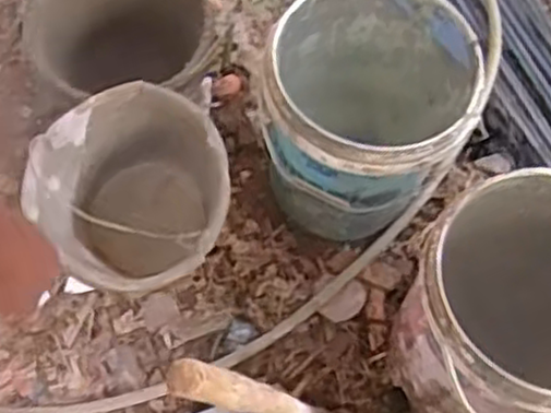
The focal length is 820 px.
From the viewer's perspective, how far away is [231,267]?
4.549ft

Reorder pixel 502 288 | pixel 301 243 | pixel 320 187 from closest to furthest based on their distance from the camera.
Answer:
pixel 320 187
pixel 301 243
pixel 502 288

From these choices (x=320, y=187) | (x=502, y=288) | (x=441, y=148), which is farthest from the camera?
(x=502, y=288)

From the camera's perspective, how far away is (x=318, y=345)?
134.5 centimetres

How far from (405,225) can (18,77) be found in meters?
0.757

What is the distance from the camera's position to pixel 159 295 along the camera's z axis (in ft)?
4.469

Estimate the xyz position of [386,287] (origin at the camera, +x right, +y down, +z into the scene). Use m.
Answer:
(0.186, 0.136, 1.381)

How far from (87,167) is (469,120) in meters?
0.564

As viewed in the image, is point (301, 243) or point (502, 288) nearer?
point (301, 243)

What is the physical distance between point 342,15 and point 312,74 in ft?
0.409

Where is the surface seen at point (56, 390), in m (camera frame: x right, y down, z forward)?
(-0.350, 0.294, 1.299)

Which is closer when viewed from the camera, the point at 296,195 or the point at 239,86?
the point at 296,195

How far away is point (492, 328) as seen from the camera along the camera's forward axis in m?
1.639

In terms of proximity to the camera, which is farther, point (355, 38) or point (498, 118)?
point (498, 118)

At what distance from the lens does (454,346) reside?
1.021 meters

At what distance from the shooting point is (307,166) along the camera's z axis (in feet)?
3.995

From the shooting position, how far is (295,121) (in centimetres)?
112.8

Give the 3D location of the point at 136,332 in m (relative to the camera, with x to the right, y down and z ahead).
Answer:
(-0.229, 0.208, 1.347)

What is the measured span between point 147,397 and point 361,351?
13.87 inches

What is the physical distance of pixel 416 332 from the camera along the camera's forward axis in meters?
1.179

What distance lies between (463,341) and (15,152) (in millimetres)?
885

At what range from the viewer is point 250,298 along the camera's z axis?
1366 mm

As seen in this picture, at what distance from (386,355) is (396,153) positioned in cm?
38.2
